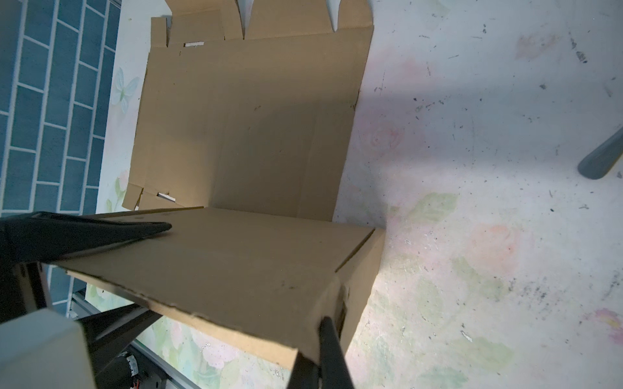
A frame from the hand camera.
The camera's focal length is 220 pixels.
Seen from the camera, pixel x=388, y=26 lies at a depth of 26.3 cm.
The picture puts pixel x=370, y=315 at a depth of 25.7 cm.
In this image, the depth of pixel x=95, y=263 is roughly 12.2 cm.
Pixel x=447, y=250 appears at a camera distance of 22.8 cm.
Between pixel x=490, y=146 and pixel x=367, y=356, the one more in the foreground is pixel x=490, y=146.
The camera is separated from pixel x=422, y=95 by 24.4 cm.
